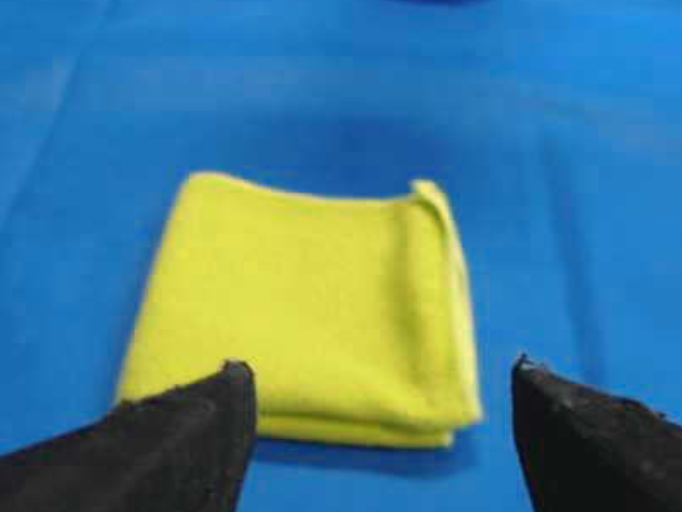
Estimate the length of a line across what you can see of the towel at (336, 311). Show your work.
Physical size ≈ 14.6 cm
Edge pixels: (139, 305), (473, 316)
Size in pixels = √((473 − 139)² + (316 − 305)²) = 334 px
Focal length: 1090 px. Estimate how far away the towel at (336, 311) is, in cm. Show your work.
Distance from the camera = focal length × physical size / size in pixels = 1090 × 14.6 / 334 = 47.6 cm
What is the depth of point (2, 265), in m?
0.522
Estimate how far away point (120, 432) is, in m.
0.130
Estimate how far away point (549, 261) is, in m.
0.550
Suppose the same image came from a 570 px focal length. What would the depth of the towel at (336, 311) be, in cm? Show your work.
Distance from the camera = focal length × physical size / size in pixels = 570 × 14.6 / 334 = 24.9 cm
